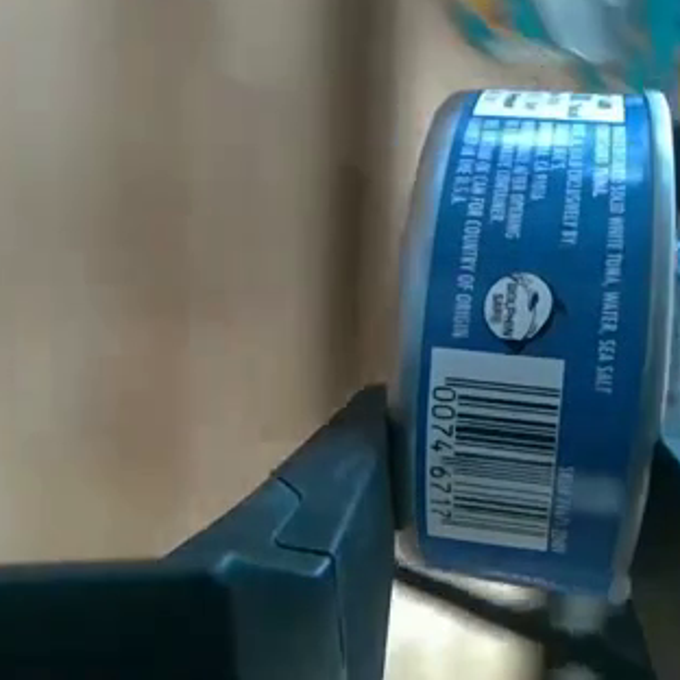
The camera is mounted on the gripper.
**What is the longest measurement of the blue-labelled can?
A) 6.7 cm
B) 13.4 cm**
A

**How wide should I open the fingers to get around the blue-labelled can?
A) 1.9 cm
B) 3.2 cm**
B

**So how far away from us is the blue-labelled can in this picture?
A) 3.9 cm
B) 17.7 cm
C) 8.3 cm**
C

